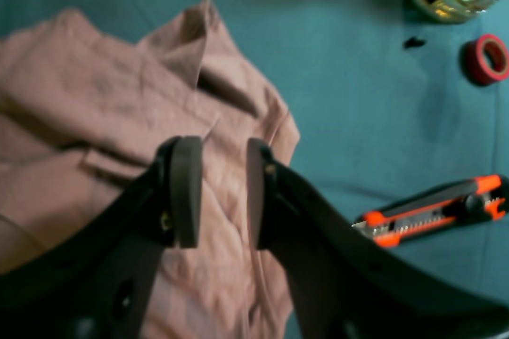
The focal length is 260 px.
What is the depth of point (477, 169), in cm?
24.7
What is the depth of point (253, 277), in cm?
21.6
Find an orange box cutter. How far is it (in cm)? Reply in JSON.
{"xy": [433, 212], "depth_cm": 22.6}
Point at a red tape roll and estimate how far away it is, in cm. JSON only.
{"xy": [487, 58], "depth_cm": 25.0}
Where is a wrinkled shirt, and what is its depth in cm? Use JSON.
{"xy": [61, 132], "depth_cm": 20.1}
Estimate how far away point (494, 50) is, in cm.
24.7
